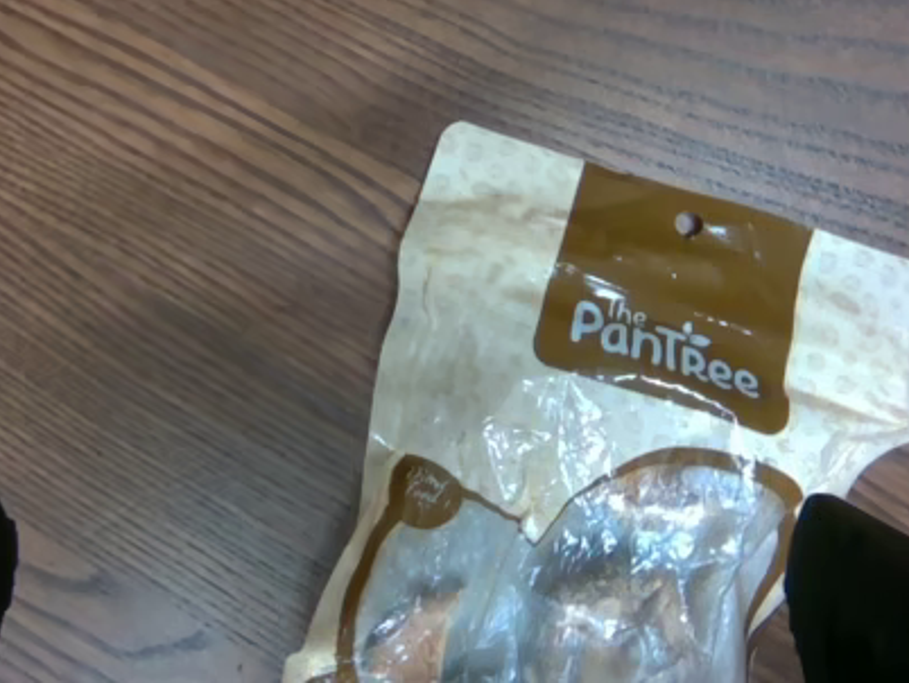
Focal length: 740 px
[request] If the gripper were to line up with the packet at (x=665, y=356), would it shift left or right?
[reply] right
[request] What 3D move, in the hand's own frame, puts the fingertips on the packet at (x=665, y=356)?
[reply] right: 7.5 cm, down: 3.3 cm, forward: 9.7 cm
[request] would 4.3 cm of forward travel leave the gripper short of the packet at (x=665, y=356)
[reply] yes
